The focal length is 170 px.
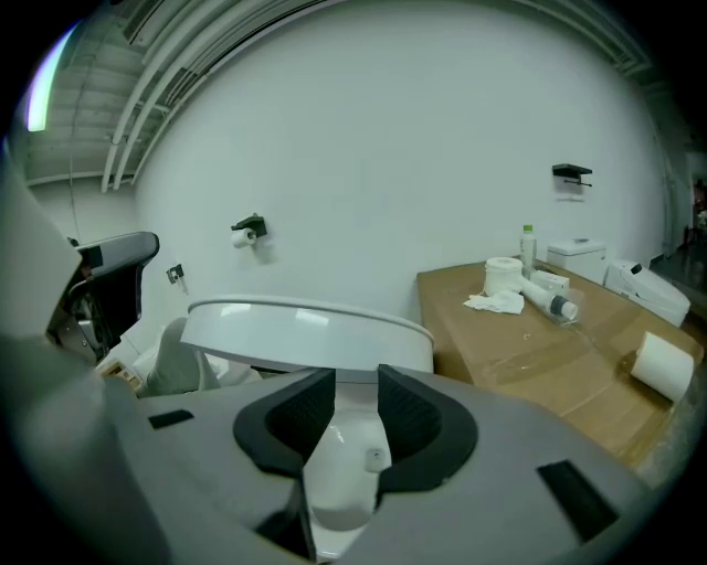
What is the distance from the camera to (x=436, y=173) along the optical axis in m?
0.58

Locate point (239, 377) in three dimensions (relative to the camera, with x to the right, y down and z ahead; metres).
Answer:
(-0.699, 0.570, 0.803)

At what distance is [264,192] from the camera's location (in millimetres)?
747

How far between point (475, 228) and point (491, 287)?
0.37 meters

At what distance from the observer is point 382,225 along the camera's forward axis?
27.61 inches

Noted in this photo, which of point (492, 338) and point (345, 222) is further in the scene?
point (345, 222)

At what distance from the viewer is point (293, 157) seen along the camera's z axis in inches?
26.09

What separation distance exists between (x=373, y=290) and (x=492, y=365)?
62.9cm

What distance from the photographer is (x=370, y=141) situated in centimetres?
58.6

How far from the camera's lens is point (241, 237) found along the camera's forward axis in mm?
740

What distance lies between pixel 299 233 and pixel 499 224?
3.116 ft

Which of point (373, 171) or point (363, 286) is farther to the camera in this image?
point (363, 286)

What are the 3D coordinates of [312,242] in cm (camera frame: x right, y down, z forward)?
(-21.1, -20.4, 79.0)

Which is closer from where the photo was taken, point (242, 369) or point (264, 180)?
point (264, 180)

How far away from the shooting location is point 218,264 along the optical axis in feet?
3.17

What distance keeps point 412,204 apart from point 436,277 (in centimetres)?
32.3

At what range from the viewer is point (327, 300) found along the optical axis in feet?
2.89
